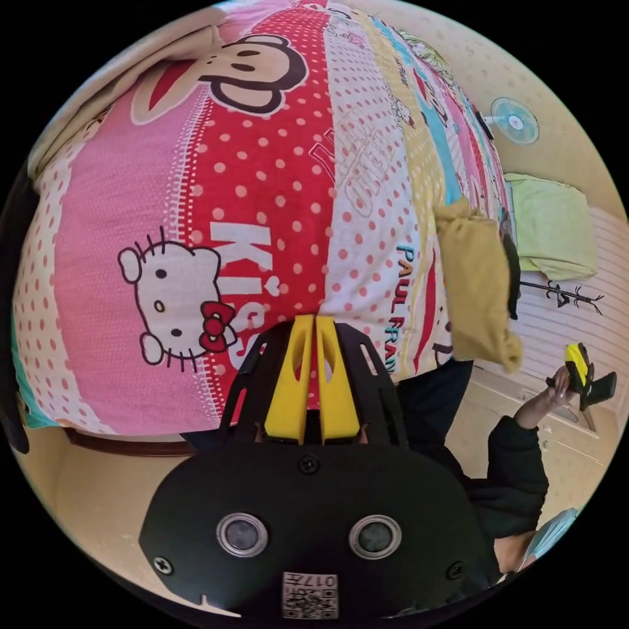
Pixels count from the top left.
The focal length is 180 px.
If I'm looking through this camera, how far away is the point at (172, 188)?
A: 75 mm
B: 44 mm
A: 75 mm
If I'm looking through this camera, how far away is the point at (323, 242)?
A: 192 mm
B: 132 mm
B: 132 mm
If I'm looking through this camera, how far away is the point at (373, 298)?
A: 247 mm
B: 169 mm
B: 169 mm
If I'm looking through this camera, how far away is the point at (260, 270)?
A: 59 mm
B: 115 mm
B: 115 mm
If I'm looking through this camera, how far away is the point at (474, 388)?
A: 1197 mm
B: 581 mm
A: 1197 mm
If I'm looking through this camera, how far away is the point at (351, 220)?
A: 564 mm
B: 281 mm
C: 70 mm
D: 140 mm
D: 140 mm
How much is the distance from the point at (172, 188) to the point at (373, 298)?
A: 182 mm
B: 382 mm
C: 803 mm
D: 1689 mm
A: 182 mm
